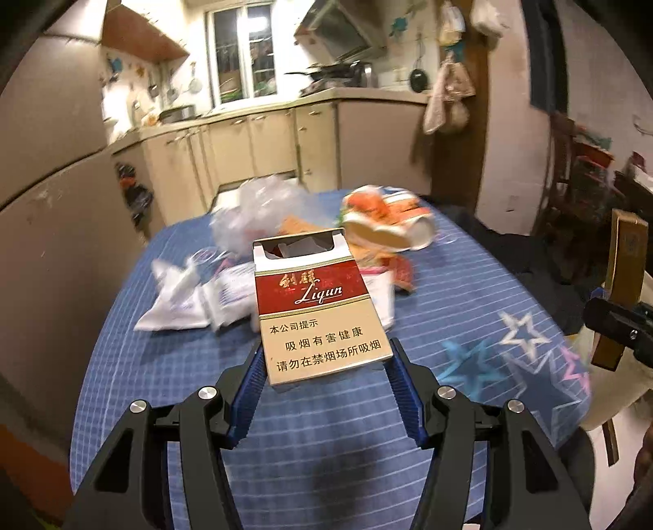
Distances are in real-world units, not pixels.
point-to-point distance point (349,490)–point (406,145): 48 in
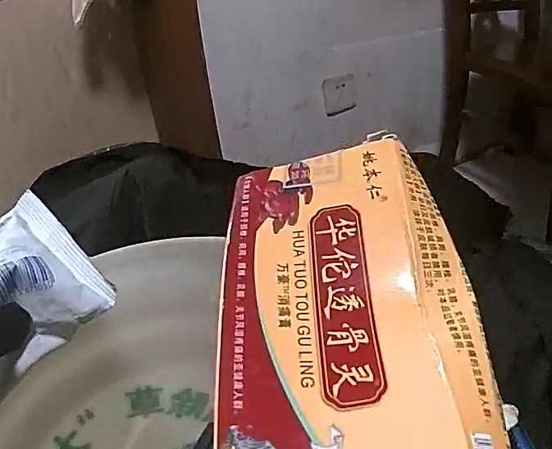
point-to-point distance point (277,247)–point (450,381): 2 in
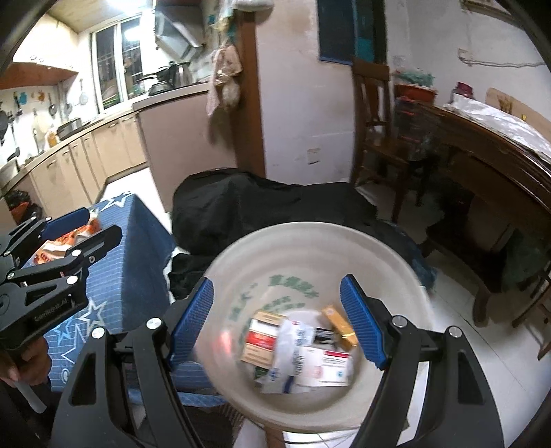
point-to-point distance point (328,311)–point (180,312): 13 in
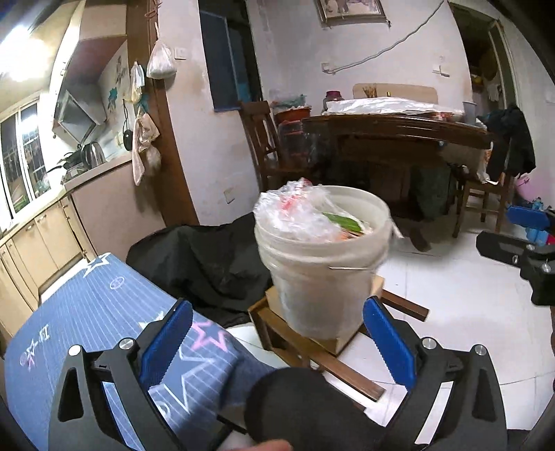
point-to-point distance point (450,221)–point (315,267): 62 in
